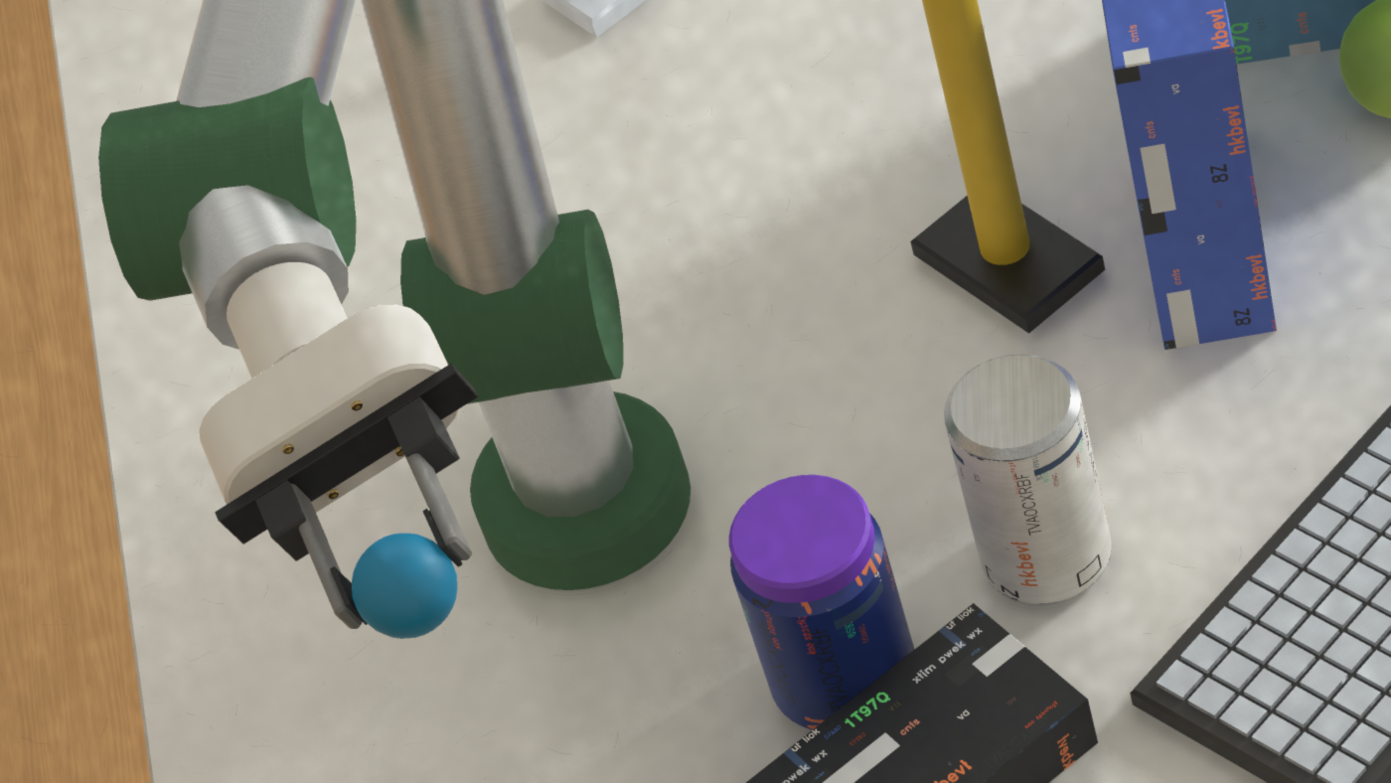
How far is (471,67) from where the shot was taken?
71.00 inches

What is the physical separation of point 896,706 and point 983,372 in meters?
0.166

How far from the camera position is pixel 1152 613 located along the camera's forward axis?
189.3 cm

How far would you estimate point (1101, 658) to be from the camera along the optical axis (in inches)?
74.09

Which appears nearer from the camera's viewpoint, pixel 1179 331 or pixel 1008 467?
pixel 1008 467

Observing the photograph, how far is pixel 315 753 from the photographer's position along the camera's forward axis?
1.947 metres

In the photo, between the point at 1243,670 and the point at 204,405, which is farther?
the point at 204,405

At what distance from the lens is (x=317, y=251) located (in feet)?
5.410

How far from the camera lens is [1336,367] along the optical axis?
1969 millimetres

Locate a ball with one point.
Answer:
[404,585]

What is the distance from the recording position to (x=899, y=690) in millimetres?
1848

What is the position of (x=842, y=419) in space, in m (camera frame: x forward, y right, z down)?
(2.017, 0.077, 0.015)

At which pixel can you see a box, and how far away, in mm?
[1190,168], 1899 mm

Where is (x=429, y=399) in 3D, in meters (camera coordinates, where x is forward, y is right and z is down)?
(1.592, -0.110, 0.004)

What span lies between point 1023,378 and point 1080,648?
0.467ft

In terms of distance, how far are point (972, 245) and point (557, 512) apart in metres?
0.275

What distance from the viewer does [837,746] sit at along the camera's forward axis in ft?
6.018

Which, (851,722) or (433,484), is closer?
(433,484)

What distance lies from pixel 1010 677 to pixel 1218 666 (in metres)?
0.100
